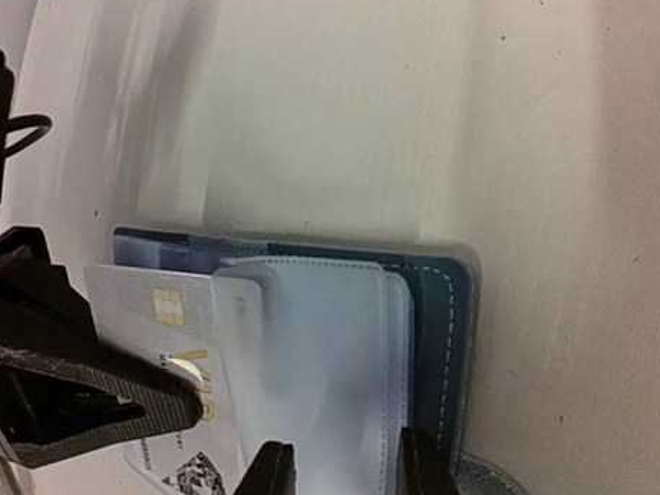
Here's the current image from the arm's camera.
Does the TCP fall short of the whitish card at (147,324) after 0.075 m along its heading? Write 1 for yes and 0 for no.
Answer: 0
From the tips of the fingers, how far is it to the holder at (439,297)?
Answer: ~0.04 m
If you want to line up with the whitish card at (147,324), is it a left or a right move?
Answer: left
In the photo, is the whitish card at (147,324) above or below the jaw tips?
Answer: above
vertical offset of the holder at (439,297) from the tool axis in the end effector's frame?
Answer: 0.03 m up
